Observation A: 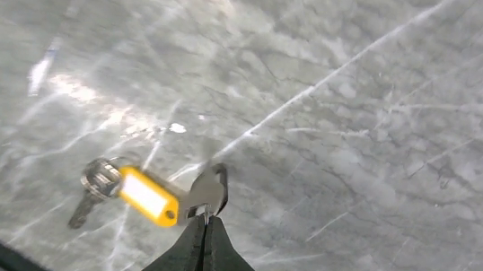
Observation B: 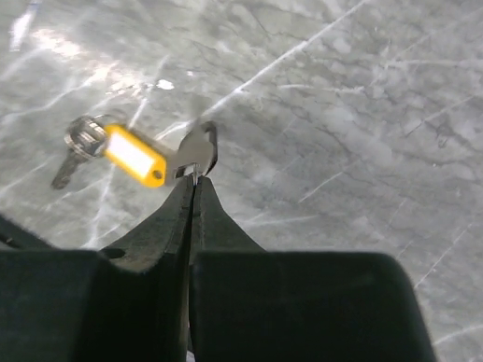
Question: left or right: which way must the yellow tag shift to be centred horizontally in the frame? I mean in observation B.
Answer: right

